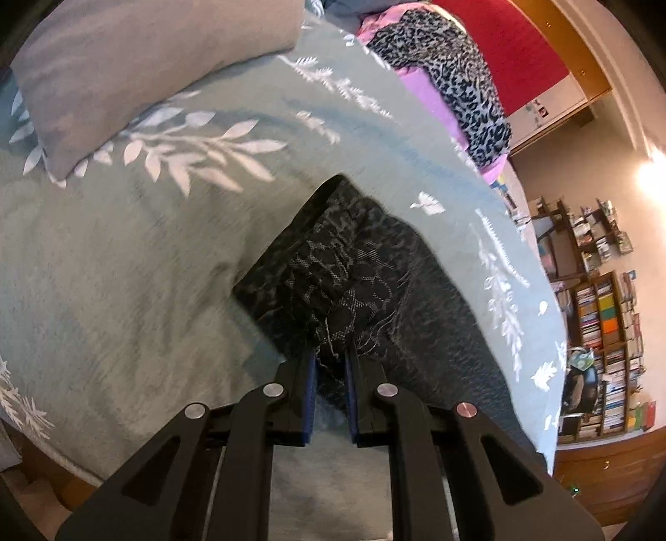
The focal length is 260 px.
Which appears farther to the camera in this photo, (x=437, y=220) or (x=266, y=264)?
(x=437, y=220)

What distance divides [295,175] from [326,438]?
23.8 centimetres

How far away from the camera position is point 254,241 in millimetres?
194

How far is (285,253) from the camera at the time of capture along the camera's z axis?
182 millimetres

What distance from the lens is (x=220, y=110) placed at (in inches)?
8.10

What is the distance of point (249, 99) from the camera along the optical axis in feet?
0.754

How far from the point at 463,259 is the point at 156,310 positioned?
439mm

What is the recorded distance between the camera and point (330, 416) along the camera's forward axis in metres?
0.178

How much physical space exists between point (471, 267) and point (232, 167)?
0.411 m

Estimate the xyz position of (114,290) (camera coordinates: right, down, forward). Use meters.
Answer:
(-0.136, 0.010, 0.119)

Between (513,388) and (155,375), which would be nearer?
(155,375)

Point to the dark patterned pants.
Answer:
(353,266)

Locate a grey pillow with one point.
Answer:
(137, 62)

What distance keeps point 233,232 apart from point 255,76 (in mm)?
231

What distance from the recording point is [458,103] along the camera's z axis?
667mm

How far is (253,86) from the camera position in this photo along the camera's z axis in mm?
240

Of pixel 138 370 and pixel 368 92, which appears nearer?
pixel 138 370

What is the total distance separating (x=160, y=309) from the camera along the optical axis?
0.447ft

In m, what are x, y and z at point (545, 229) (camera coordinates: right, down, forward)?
(2.910, -0.597, 2.498)
